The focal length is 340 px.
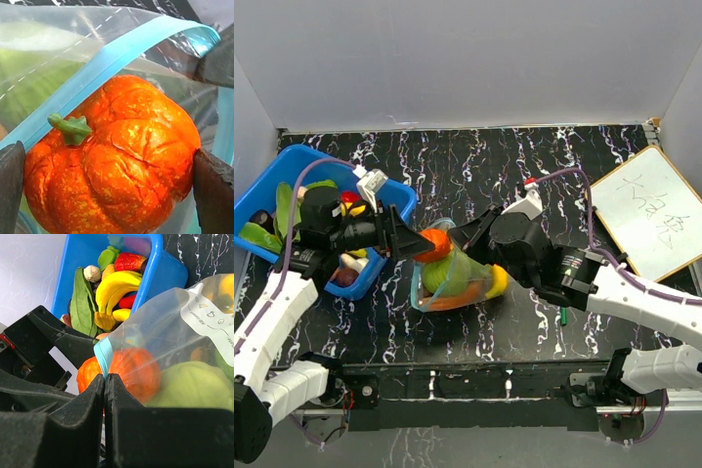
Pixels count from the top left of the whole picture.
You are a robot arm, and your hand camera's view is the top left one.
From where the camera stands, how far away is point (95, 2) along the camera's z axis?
0.524 m

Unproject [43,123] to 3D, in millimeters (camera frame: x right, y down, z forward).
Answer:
(-29, 2, 133)

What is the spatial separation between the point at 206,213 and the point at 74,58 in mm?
81

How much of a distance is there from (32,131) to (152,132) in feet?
0.156

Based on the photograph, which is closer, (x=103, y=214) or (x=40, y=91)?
(x=103, y=214)

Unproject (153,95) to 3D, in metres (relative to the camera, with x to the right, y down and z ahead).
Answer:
(0.014, -0.008, 0.133)

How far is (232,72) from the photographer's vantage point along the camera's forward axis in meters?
0.150

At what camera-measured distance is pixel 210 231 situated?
0.120m

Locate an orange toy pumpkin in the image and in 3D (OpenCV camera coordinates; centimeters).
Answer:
(115, 157), at (-0.1, 1.4, 12.0)

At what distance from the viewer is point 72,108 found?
0.131 metres

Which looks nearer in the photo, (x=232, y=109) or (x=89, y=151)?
(x=89, y=151)

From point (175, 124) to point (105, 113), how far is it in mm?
27

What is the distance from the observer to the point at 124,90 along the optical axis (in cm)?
13.5

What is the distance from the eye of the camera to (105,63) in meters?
0.130

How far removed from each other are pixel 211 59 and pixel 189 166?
0.049m

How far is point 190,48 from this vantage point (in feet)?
0.497

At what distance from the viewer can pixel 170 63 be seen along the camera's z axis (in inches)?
6.15

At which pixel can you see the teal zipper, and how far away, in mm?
(99, 74), 128 mm

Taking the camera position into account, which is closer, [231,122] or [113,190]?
[113,190]
